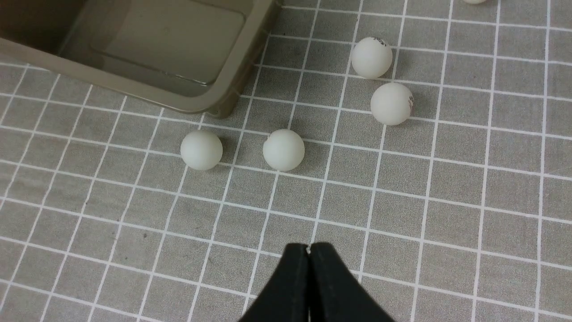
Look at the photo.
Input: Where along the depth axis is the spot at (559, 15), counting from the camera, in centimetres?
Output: Looks like 41.9 cm.
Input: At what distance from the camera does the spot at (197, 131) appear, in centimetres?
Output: I'd say 40.1 cm.
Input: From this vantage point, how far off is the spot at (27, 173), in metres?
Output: Approximately 0.451 m.
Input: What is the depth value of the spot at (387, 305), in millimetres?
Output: Approximately 355 mm.
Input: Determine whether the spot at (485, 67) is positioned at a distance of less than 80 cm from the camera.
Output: Yes.
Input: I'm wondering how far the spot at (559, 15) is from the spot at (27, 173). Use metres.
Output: 0.594 m
